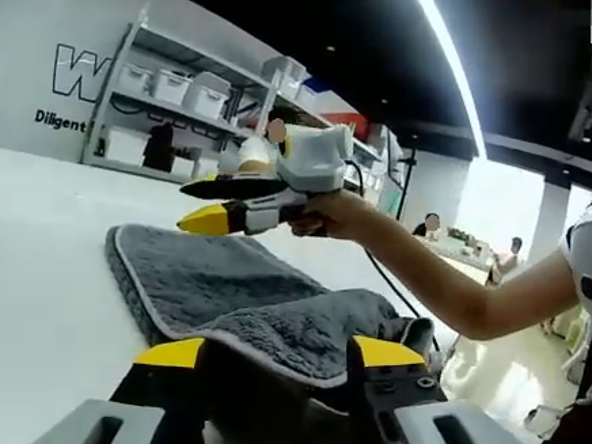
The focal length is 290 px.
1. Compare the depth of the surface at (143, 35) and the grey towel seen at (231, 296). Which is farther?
The surface at (143, 35).
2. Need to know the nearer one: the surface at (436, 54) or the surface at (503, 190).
The surface at (436, 54).
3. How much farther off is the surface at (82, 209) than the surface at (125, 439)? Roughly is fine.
Approximately 0.3 metres.
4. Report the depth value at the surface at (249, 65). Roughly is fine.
Approximately 3.1 metres.
